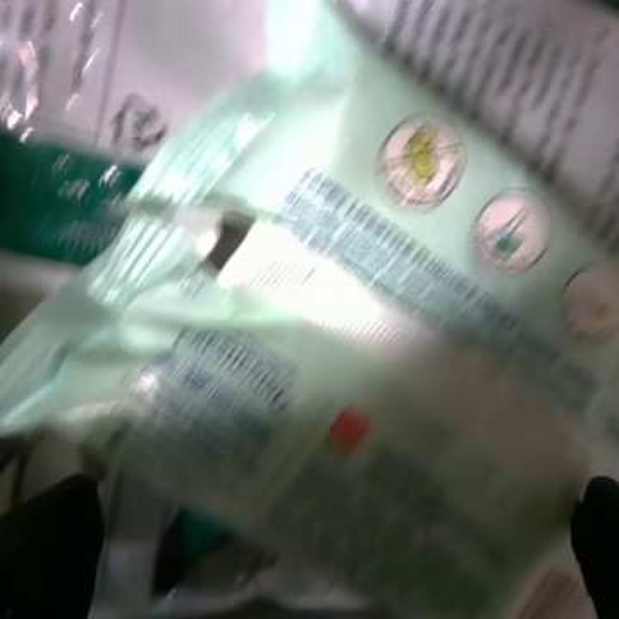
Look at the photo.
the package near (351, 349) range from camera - 90mm
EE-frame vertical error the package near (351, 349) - Up: 27mm
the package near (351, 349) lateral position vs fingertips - Right: 4mm
